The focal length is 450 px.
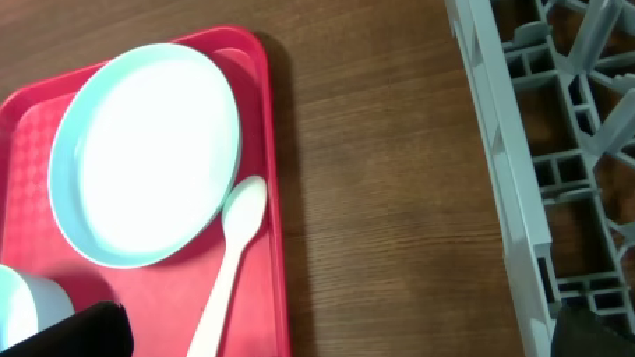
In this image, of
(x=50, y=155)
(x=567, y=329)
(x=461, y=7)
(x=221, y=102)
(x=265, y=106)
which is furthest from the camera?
(x=50, y=155)

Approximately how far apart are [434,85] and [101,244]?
0.29 meters

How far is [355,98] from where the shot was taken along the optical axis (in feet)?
1.09

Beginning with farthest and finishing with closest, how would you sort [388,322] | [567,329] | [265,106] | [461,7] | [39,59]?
[39,59] → [265,106] → [388,322] → [461,7] → [567,329]

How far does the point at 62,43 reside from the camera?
1.509 ft

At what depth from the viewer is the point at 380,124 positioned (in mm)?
321

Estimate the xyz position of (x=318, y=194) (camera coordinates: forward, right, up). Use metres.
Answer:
(0.327, 0.002, -0.011)

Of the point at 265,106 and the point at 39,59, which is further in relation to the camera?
the point at 39,59

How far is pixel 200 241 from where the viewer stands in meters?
0.35

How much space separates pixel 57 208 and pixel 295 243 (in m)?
0.21

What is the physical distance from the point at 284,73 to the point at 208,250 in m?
0.15

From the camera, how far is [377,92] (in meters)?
0.33

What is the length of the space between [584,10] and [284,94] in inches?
8.45

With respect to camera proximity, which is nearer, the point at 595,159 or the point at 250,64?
the point at 595,159

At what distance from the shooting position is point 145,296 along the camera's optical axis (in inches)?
14.16

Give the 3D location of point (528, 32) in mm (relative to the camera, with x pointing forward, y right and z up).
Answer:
(277, 134, 93)

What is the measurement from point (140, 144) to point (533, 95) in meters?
0.31

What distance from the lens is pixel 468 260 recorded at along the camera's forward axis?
0.926 feet

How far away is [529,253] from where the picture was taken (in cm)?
17.9

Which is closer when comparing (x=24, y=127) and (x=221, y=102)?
(x=221, y=102)

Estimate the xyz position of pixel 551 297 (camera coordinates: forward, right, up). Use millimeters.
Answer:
(180, 95, -48)

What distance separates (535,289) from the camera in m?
0.19

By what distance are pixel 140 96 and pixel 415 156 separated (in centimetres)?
24.7
